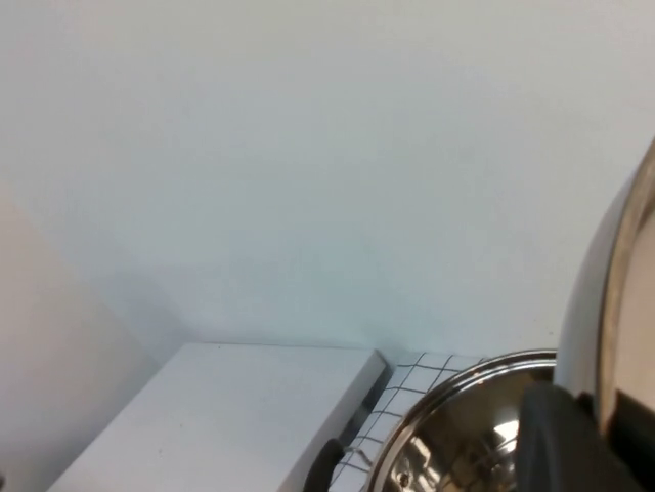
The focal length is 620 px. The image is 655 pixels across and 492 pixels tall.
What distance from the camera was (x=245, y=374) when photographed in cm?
111.2

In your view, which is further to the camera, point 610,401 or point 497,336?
point 497,336

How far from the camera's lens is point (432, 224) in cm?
66.3

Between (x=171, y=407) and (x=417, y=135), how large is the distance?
0.80m

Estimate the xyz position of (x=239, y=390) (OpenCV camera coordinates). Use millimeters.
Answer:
(-149, 226, 1077)

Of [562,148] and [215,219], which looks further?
[215,219]

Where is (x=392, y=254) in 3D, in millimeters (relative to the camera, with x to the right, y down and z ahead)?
(80, -6, 740)

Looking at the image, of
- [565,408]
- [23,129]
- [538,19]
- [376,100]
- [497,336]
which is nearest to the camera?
[565,408]

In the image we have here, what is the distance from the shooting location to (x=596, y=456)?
88mm

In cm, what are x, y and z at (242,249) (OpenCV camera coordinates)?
(-12.9, -1.5, 95.2)

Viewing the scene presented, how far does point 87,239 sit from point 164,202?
16.66 inches

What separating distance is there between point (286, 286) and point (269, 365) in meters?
0.20

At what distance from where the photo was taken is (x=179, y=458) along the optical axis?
1.01 meters

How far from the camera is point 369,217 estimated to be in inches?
28.25

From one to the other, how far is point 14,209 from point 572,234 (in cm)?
123.8

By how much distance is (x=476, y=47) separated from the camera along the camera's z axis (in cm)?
49.0

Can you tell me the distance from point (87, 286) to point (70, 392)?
250 mm

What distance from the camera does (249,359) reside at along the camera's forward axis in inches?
45.30

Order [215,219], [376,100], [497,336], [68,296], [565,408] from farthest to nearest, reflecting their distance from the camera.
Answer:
[68,296] → [215,219] → [497,336] → [376,100] → [565,408]

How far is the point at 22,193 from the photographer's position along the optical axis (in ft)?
4.52

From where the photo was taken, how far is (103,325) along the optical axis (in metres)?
1.50

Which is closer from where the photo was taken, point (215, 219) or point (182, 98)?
point (182, 98)

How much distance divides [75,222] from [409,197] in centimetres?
89.4
